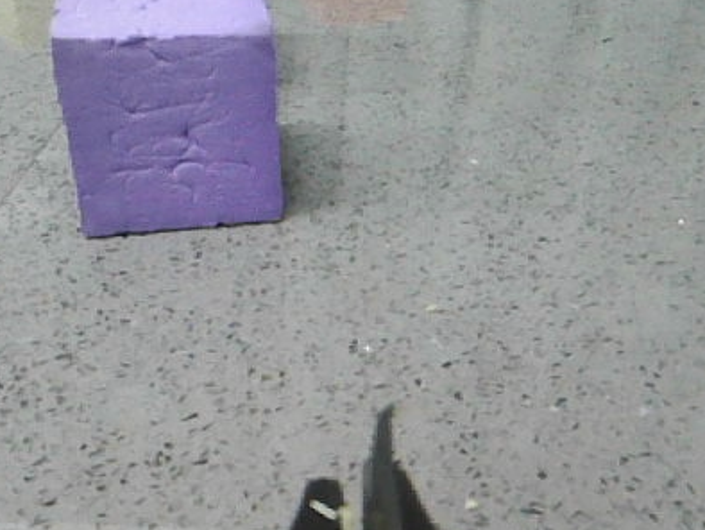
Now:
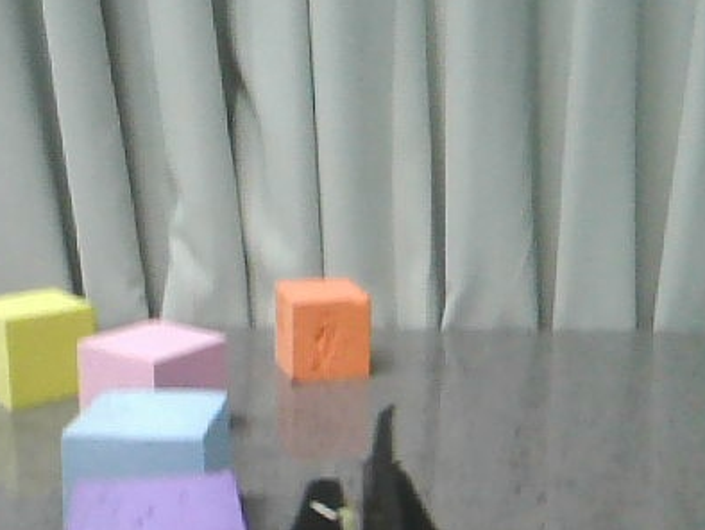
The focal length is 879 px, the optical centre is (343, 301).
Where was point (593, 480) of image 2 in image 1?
[667, 22]
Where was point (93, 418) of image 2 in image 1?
out of view
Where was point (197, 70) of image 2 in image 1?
out of view
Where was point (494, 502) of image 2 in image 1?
[552, 42]
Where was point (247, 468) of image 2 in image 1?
[271, 9]
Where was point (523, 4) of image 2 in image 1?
out of view
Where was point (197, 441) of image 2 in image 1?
out of view
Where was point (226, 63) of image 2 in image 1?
out of view
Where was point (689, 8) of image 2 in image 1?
out of view
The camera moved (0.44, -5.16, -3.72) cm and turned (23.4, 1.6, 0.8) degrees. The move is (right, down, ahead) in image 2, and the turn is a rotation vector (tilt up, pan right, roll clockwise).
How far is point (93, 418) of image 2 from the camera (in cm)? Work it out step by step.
Same point in image 1: out of view, so can't triangulate
Depth ≈ 38.7 cm
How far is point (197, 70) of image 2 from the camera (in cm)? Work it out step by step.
Same point in image 1: out of view, so can't triangulate
Depth ≈ 73.7 cm
